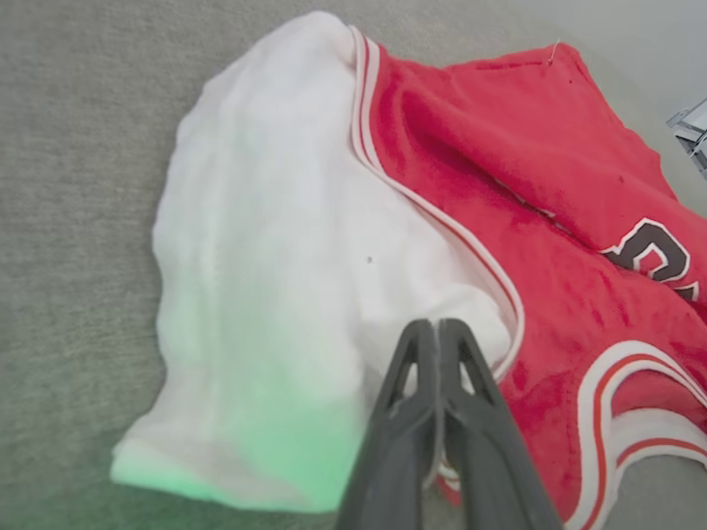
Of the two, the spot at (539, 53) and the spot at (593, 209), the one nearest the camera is the spot at (593, 209).
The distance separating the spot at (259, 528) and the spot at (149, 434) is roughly 3.4 cm.
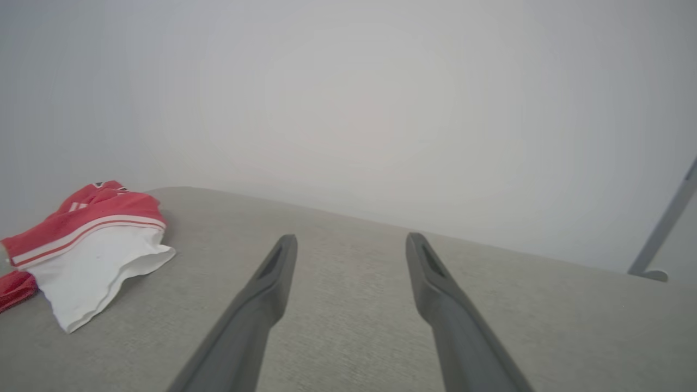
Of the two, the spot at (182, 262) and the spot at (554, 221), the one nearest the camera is the spot at (182, 262).
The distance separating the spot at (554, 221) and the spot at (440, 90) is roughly 32.0 cm.
